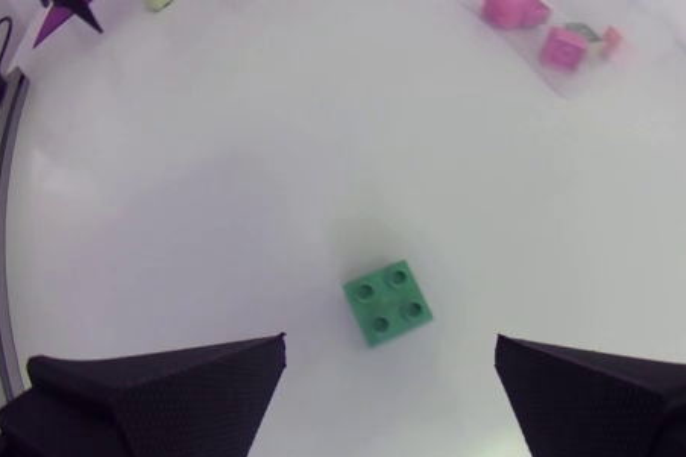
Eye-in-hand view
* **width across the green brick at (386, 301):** 0.032 meters.
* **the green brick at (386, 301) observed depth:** 0.159 meters.
